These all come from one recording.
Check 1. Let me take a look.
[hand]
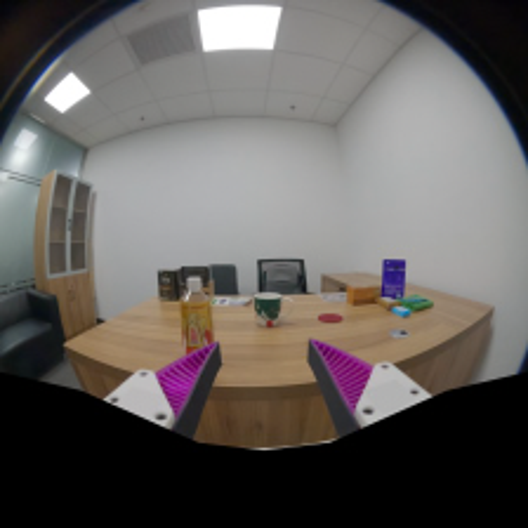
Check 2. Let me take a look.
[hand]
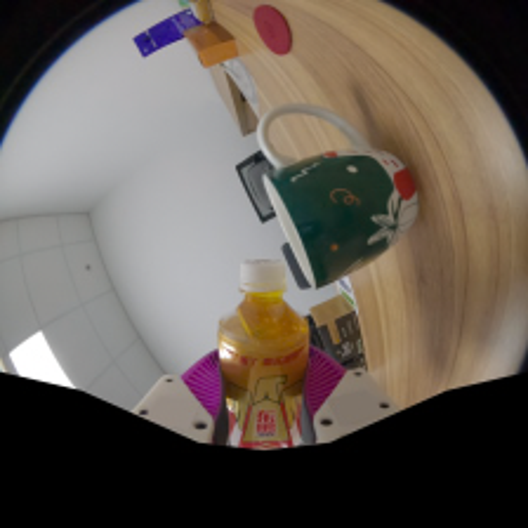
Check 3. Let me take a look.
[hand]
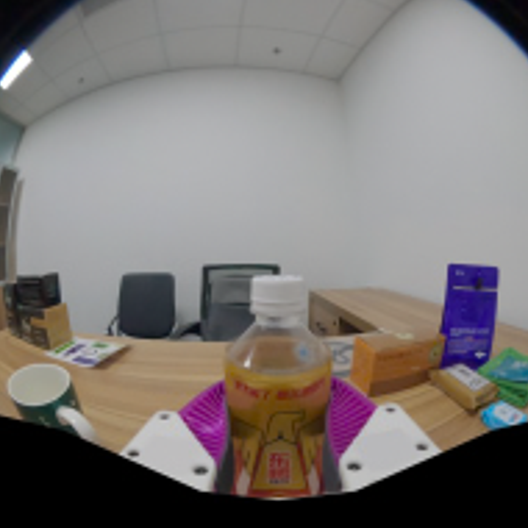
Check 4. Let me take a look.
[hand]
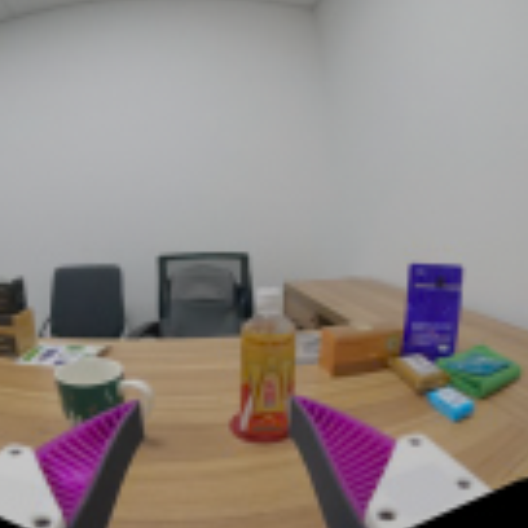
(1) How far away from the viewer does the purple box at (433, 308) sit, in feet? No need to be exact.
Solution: 2 feet
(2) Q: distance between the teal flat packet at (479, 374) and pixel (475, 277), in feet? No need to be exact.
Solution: 2 feet
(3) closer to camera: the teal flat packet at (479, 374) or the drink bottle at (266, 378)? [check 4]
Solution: The drink bottle
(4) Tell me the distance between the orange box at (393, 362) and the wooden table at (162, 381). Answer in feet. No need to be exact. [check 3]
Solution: 1 foot
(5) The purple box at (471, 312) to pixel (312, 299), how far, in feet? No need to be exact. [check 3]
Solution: 3 feet
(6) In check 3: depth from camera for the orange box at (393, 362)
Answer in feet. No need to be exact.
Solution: 1 foot
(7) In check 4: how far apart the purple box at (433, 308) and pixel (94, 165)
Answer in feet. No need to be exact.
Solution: 6 feet
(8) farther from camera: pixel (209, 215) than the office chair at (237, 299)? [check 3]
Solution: Yes
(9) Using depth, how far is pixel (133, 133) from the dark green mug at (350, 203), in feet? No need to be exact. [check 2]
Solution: 5 feet
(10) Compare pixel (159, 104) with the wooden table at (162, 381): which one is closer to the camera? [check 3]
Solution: The wooden table at (162, 381)
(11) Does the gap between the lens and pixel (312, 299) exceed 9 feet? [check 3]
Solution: No
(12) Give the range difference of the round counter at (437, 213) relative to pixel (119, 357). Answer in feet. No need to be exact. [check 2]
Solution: -4 feet
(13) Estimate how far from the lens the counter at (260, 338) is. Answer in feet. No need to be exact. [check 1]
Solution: 2 feet
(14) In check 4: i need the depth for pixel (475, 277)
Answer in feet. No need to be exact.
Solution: 3 feet
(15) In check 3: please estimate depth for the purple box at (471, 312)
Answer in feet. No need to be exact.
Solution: 1 foot
